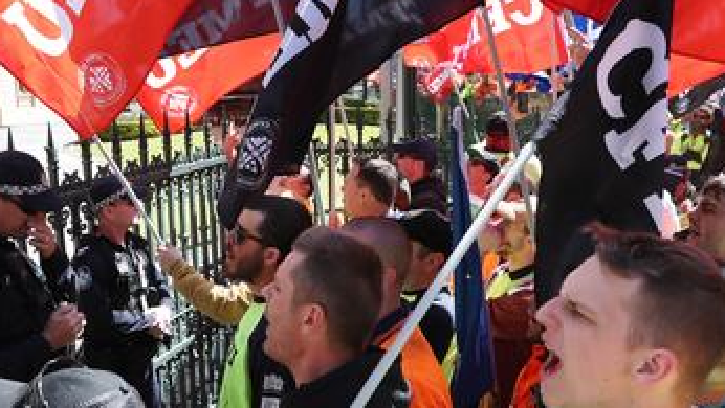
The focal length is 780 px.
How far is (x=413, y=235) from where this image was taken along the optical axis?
353 centimetres

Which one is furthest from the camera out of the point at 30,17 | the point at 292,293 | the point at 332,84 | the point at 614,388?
the point at 30,17

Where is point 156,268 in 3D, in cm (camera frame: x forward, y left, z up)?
(454, 121, -38)

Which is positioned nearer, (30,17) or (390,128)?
(30,17)

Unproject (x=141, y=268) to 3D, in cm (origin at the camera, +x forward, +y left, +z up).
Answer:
(434, 124, -36)

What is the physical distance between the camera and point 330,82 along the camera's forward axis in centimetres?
285

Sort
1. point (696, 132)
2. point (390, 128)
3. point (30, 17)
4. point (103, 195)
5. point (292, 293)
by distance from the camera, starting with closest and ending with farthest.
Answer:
point (292, 293), point (30, 17), point (103, 195), point (390, 128), point (696, 132)

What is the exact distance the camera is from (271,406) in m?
2.70

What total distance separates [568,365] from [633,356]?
14 cm

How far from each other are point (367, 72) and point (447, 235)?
40.9 inches

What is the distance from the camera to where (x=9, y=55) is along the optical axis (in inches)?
136

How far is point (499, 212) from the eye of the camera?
4021 millimetres

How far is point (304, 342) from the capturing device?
2196 millimetres

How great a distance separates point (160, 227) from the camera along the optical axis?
223 inches

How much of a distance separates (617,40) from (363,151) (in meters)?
6.52

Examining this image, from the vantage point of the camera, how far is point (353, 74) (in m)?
2.81

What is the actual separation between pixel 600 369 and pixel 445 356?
1.59 meters

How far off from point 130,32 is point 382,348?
1.82 meters

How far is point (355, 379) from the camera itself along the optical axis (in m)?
2.10

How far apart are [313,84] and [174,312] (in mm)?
3117

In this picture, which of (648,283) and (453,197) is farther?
(453,197)

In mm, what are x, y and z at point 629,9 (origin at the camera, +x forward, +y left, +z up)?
(2444, -840, 616)
